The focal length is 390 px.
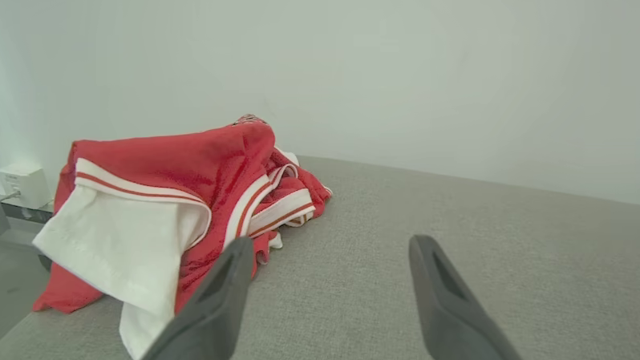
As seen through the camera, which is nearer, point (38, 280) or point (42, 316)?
point (42, 316)

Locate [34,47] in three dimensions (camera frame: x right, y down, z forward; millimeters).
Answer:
(-540, -250, 761)

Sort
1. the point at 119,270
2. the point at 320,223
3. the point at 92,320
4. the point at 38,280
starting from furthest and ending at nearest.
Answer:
the point at 38,280 > the point at 320,223 > the point at 92,320 > the point at 119,270

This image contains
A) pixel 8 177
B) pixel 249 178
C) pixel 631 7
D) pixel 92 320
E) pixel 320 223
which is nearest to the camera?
pixel 92 320

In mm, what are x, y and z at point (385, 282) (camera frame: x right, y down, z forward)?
(52, 81, 293)

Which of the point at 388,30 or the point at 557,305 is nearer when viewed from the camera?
the point at 557,305

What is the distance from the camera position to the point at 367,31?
0.617 m

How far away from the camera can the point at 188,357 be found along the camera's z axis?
0.226 ft

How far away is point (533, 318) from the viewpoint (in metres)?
0.260

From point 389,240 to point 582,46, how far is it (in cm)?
44.8

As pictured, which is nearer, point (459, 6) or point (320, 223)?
point (320, 223)

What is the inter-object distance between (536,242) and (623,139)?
372mm

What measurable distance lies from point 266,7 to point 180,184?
1.439 feet

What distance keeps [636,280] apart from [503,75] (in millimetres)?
378

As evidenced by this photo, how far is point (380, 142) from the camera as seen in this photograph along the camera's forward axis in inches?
26.33

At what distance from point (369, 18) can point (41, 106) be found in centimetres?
67.5

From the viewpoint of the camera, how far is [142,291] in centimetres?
23.3

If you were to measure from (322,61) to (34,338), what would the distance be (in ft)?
1.753

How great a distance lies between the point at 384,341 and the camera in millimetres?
244

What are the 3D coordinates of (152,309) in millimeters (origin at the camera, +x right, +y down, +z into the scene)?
(-103, 80, 229)

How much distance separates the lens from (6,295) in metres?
0.694

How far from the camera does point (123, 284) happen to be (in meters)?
0.230

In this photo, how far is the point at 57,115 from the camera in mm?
803
